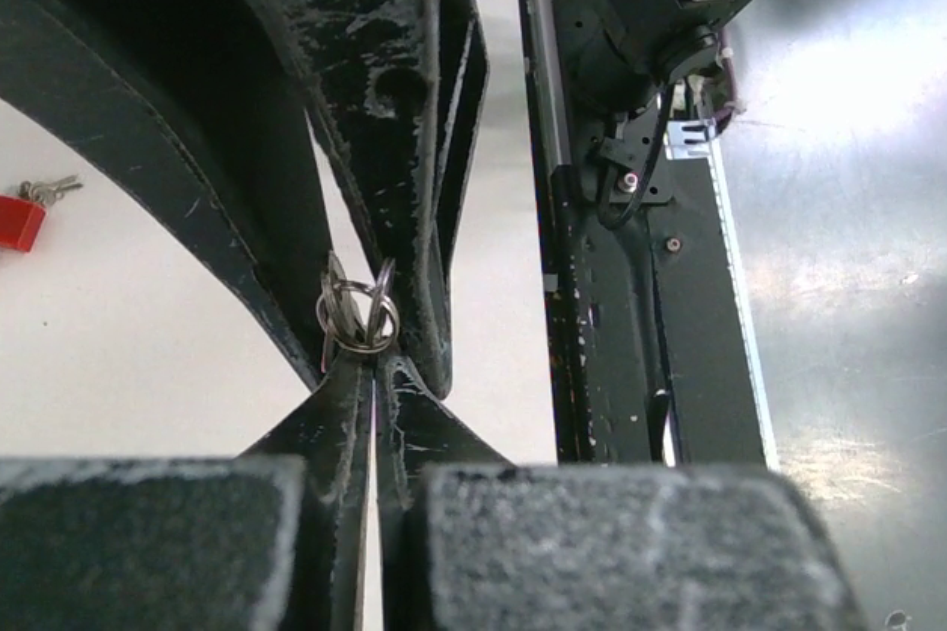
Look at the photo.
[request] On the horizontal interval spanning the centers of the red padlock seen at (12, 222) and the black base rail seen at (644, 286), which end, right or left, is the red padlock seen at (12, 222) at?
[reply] left
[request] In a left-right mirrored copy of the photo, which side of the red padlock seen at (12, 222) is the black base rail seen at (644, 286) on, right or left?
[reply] left
